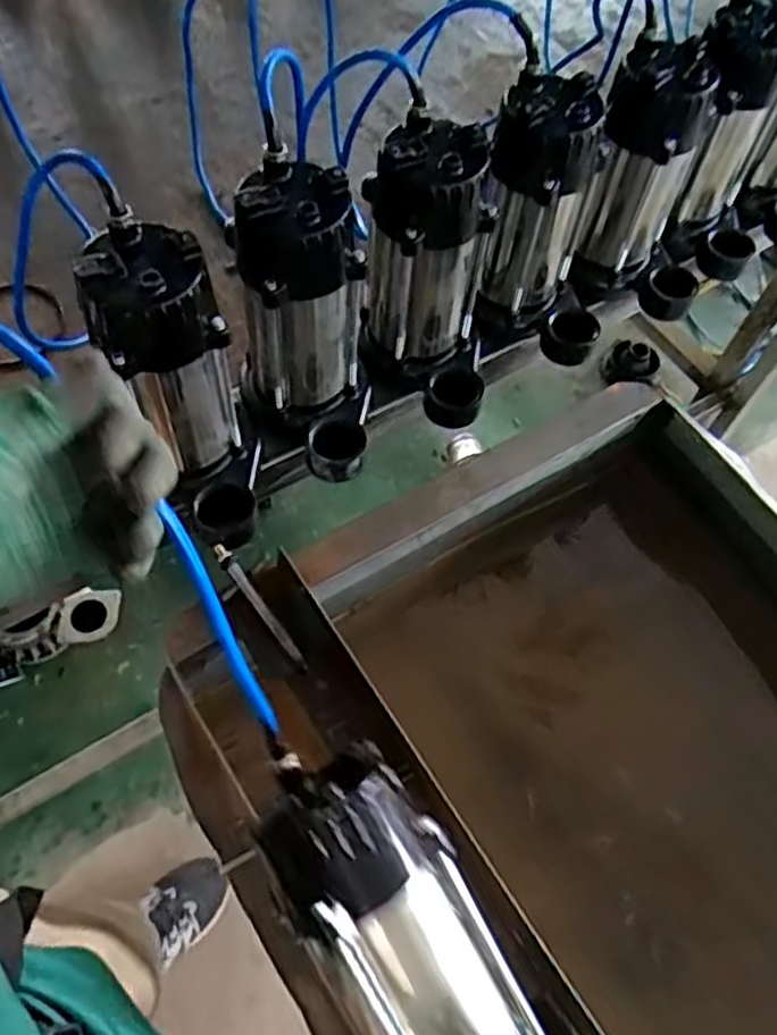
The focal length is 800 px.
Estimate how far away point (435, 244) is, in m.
0.660
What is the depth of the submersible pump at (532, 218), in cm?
74.9
